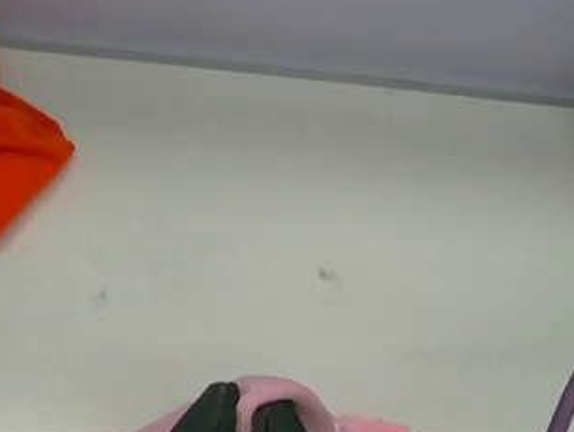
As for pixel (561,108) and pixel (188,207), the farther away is pixel (561,108).
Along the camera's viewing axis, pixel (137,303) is 57 cm out.
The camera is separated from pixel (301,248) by 65 cm.
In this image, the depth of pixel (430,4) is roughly 80 cm.
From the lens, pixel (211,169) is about 69 cm away.
